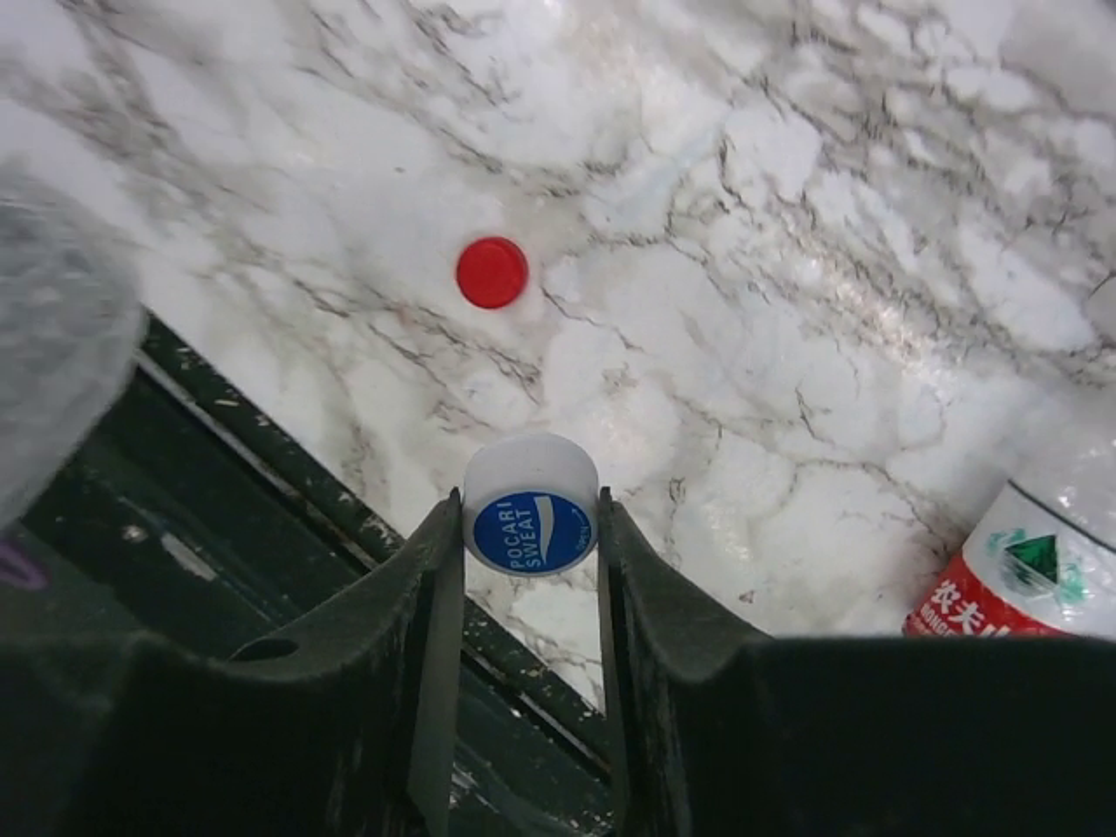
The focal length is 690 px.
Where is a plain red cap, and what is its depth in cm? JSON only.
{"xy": [492, 272], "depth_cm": 30.3}
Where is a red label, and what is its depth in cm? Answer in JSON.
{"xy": [980, 604], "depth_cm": 28.2}
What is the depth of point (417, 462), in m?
0.349
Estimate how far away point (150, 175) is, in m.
0.321
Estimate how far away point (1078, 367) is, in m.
0.294
